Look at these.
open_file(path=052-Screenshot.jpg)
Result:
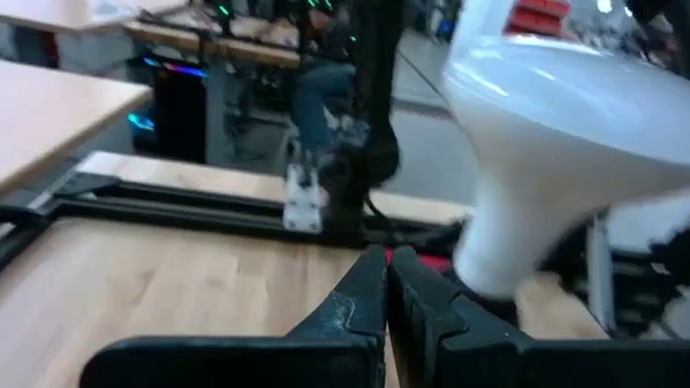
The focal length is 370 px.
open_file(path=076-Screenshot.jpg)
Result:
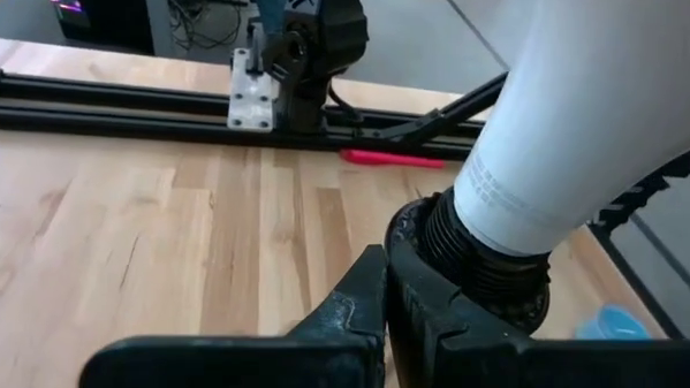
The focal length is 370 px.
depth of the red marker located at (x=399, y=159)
47.6 cm

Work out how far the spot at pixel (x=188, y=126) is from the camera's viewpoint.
42.5 cm

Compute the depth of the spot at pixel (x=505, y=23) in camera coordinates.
321.1 cm

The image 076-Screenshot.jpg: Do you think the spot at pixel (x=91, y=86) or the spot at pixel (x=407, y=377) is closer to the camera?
the spot at pixel (x=407, y=377)

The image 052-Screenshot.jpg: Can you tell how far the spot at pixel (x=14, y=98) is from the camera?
80.6 cm

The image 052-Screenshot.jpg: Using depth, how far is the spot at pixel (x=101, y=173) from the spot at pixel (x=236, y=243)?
26.3 cm

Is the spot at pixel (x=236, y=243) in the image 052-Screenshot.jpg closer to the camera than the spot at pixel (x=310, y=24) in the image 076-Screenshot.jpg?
nope

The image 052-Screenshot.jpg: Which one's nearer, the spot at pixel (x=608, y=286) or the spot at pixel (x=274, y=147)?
the spot at pixel (x=608, y=286)

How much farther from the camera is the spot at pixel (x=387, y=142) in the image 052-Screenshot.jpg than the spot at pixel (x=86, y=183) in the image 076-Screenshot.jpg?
11.2 cm

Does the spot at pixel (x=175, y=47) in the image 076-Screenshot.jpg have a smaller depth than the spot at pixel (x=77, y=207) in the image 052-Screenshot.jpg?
nope

